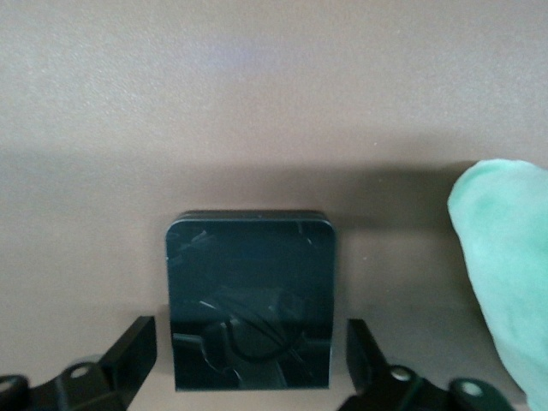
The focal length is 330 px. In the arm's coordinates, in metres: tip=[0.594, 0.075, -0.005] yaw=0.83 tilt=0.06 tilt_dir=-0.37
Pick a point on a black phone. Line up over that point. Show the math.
Black phone: pixel (249, 300)
Where the gripper would land: (254, 327)
Gap right in the image ≈ -0.001 m
Gap up in the image ≈ 0.025 m
Image right, in the arm's axes = (cos(yaw), sin(yaw)) = (cos(0.83), sin(0.83)) = (0.675, 0.738)
Image up, in the arm's axes = (-sin(yaw), cos(yaw)) = (-0.738, 0.675)
Move = gap right * image right + gap up * image up = -0.001 * (0.675, 0.738) + 0.025 * (-0.738, 0.675) = (-0.019, 0.016) m
New position = tip + move = (0.594, 0.075) + (-0.019, 0.016) = (0.575, 0.091) m
Length of the move = sqrt((-0.019)^2 + 0.016^2) = 0.025 m
Lined up already (within 0.02 m)? 0.025 >= 0.02, so no
